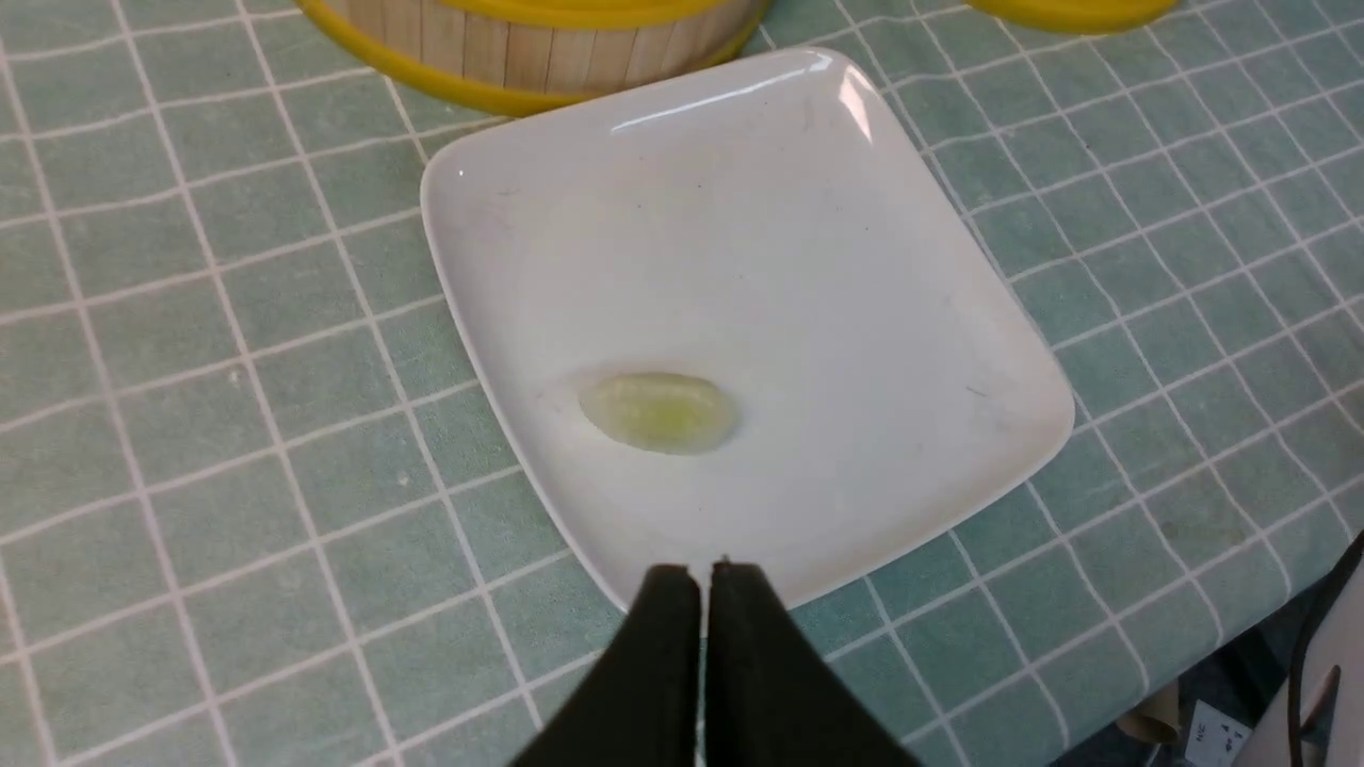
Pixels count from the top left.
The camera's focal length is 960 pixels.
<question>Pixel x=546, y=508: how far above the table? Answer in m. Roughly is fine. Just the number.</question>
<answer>0.02</answer>
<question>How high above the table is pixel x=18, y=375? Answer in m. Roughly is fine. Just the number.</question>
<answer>0.00</answer>
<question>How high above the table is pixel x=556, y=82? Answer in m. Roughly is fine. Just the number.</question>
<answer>0.02</answer>
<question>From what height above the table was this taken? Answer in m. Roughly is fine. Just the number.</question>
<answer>0.37</answer>
